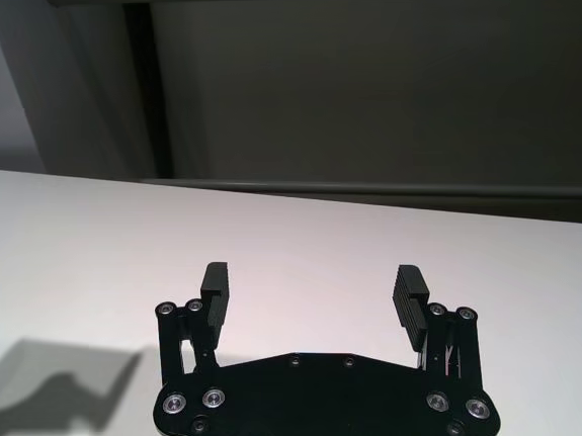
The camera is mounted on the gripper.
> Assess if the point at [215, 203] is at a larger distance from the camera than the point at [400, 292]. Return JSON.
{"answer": true}
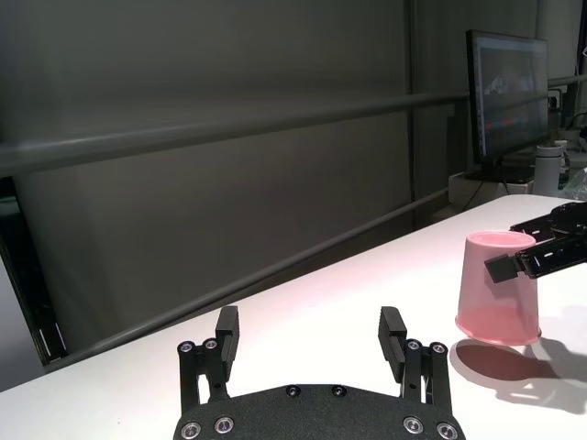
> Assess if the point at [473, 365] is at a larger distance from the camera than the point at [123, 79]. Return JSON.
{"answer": false}
